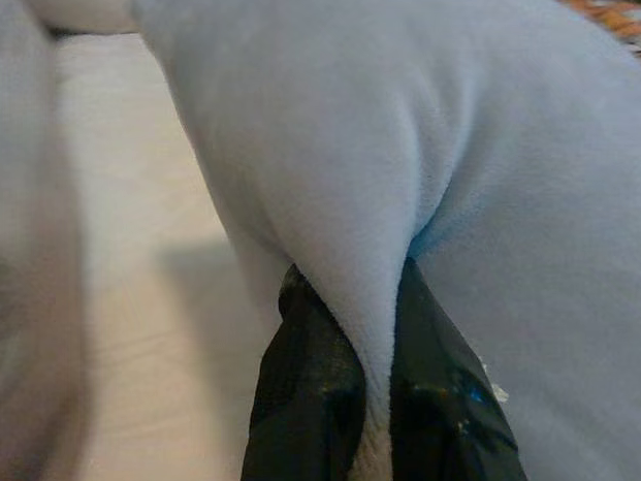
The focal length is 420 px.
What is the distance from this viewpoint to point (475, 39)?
11.0 centimetres

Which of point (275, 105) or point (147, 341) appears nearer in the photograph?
point (275, 105)

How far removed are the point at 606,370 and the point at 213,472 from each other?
23.8 centimetres

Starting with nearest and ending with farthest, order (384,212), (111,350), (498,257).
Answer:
(384,212) < (498,257) < (111,350)

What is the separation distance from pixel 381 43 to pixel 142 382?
282mm

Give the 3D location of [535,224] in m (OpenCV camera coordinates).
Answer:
(0.050, -0.004, 0.097)

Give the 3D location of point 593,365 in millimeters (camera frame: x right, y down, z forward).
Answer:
(56, 26, 84)

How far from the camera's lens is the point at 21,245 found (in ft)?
0.831

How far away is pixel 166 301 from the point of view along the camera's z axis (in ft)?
1.154

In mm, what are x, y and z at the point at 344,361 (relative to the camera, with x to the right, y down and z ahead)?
(3, 18, 61)

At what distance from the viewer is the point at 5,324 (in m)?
0.205

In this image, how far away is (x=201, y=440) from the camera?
0.876 feet

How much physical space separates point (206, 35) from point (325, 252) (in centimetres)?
12.5

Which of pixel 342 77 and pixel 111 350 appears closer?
pixel 342 77

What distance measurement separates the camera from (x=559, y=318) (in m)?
0.090

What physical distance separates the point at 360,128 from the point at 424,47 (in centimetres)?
3.6

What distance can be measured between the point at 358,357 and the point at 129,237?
400mm

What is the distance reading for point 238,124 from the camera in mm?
113

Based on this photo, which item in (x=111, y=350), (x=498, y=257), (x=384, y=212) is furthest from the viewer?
(x=111, y=350)

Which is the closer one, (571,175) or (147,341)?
(571,175)

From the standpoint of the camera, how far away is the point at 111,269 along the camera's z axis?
37.8 cm

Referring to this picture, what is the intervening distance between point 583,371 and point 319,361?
0.194 ft

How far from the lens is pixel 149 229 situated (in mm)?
422
